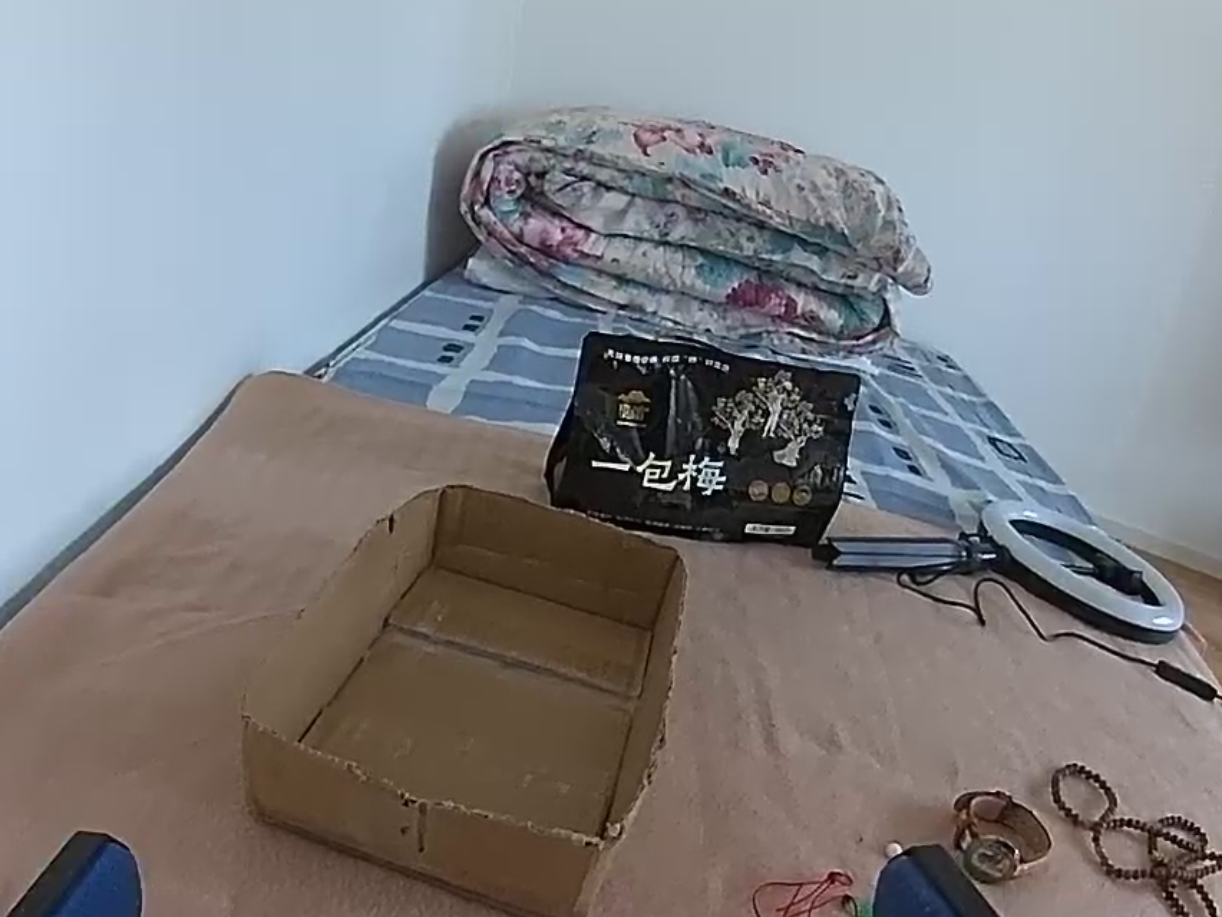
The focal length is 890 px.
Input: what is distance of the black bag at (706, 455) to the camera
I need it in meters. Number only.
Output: 0.67
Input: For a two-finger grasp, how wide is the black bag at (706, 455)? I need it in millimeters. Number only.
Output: 152
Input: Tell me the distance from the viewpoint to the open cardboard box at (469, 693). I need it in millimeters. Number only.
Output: 488
